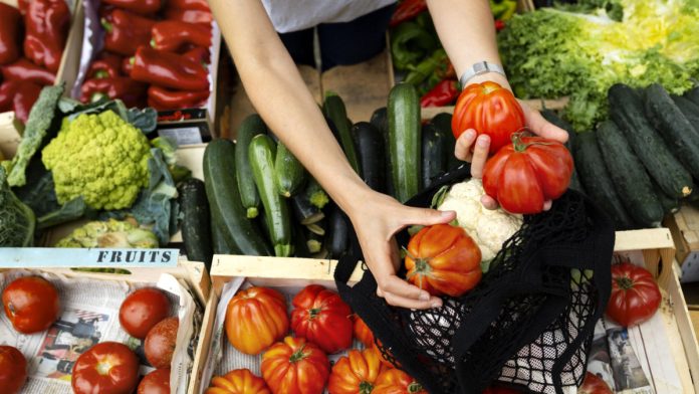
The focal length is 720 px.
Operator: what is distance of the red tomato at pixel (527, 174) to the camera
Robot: 73.7 cm
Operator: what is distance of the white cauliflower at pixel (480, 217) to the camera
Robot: 81.0 cm
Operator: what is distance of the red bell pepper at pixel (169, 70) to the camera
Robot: 141.8 cm
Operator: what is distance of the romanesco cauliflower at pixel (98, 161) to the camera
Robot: 116.6 cm
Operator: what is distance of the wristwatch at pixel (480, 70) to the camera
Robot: 90.6 cm
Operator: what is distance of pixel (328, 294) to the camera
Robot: 95.3 cm
